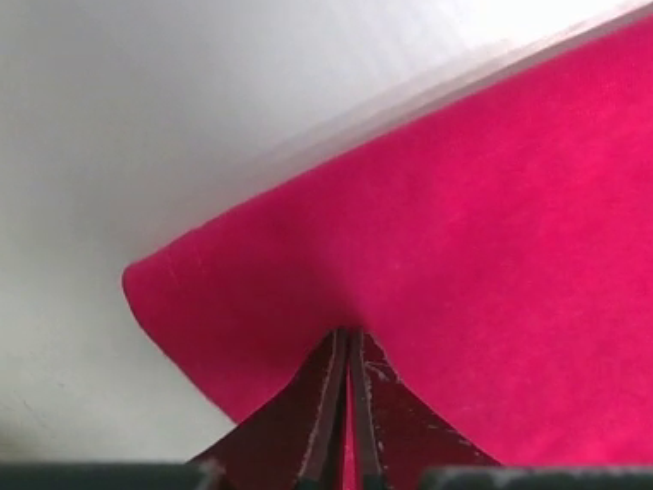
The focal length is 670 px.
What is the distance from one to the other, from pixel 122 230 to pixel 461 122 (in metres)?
0.073

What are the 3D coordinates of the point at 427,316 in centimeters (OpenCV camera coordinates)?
(2.1, 1.5, 14.2)

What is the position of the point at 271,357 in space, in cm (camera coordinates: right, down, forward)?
(-1.3, 2.6, 15.3)

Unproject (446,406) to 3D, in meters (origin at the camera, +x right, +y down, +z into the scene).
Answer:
(0.027, 0.038, 0.154)

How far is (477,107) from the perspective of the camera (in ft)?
0.393

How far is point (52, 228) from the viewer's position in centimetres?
14.6

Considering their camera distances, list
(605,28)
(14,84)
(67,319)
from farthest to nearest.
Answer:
(67,319) > (14,84) > (605,28)

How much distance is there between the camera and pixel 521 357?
14.5cm

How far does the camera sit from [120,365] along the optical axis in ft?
0.533

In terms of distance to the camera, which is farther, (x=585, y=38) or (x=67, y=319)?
(x=67, y=319)

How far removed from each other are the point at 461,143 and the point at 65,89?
0.075 m

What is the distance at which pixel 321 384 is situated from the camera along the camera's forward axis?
0.106 meters

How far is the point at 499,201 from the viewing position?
5.03 inches

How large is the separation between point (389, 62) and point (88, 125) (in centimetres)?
6.0

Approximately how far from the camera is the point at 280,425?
8.9cm

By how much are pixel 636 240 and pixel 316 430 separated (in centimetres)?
7.7

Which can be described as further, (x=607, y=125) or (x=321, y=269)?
(x=321, y=269)

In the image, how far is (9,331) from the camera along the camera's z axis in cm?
16.2

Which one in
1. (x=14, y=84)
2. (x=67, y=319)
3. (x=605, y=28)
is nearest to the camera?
(x=605, y=28)

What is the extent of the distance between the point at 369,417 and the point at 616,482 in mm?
61

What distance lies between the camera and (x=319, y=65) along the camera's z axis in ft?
0.397

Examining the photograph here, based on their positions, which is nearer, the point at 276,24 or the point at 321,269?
the point at 276,24

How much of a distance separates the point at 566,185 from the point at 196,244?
0.074 meters
